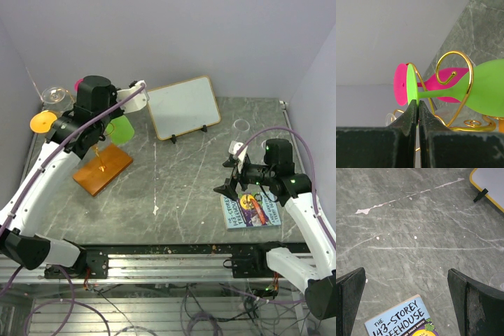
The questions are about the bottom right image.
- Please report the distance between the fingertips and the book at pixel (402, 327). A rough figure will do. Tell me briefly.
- I'd put it at 202 mm.
